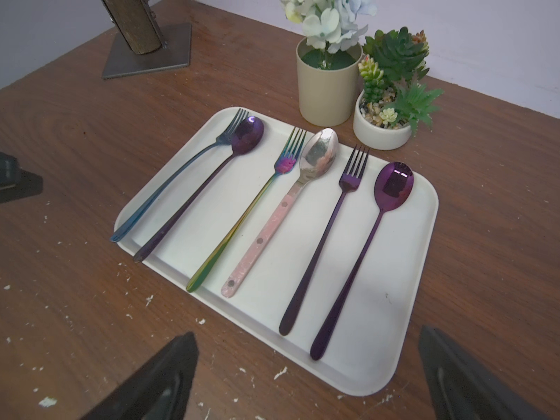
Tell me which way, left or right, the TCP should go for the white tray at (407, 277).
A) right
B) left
A) right
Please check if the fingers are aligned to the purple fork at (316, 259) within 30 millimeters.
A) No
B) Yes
A) No
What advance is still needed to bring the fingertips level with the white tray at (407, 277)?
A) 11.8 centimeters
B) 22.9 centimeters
A) 11.8 centimeters
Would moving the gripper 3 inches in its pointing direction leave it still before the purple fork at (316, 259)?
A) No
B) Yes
B) Yes
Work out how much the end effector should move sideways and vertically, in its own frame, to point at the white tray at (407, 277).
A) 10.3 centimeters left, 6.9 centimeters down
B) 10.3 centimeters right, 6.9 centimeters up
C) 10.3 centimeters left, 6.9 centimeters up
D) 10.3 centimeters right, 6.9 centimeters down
D) 10.3 centimeters right, 6.9 centimeters down
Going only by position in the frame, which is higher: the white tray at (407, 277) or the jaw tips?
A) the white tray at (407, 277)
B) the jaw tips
A) the white tray at (407, 277)
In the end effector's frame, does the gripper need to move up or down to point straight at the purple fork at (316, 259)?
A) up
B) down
B) down
